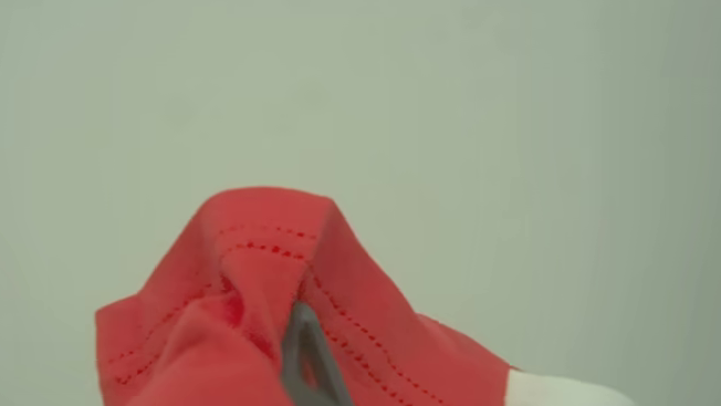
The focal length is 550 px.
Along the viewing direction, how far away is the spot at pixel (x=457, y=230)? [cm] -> 61.6 cm
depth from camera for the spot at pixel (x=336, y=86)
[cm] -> 59.2 cm
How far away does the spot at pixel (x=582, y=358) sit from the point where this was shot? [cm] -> 63.9 cm
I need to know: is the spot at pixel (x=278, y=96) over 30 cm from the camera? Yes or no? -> yes
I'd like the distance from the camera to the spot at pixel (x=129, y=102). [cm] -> 54.1 cm
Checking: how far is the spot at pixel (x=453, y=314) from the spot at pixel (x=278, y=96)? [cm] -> 29.9 cm
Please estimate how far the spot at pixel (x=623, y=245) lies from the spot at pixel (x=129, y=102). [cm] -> 55.8 cm
